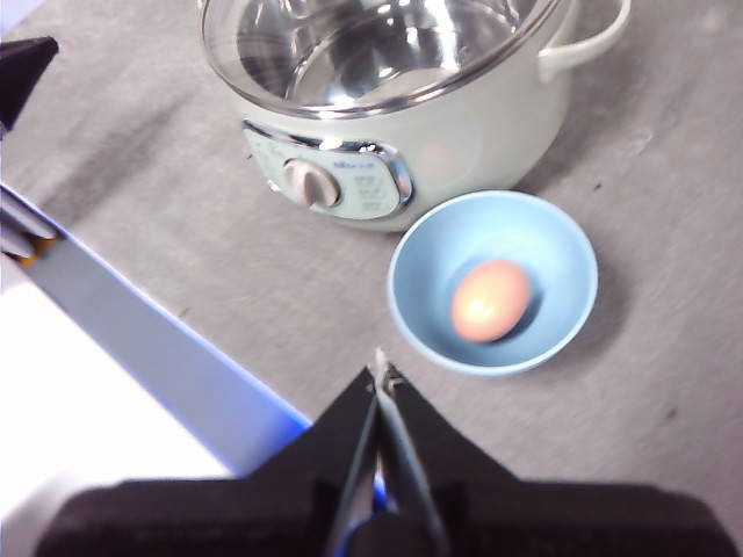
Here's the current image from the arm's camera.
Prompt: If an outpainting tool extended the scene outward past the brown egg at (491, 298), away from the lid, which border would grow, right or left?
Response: Right

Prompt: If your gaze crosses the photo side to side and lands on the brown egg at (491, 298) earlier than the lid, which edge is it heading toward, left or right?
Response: Left

